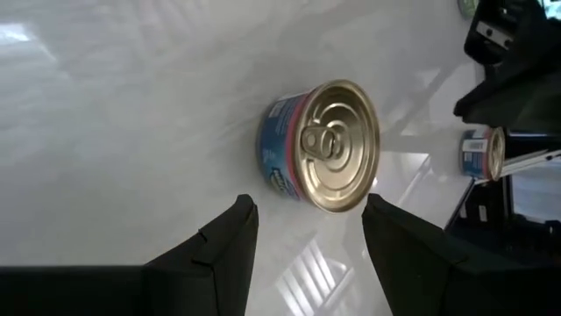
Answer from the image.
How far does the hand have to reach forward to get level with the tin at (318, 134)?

7 centimetres

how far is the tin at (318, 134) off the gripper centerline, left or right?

right by 1 centimetre

